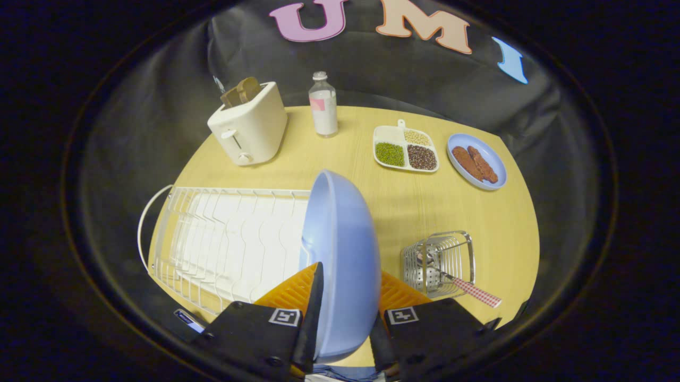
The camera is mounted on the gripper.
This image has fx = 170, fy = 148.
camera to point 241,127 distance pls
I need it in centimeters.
27.1 centimeters
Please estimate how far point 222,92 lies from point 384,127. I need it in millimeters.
751 millimeters
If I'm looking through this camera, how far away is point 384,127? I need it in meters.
0.422 meters
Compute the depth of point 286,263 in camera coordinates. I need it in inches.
10.2 inches
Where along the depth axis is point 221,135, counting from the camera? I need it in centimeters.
27.2 centimeters
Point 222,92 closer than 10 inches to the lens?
Nope
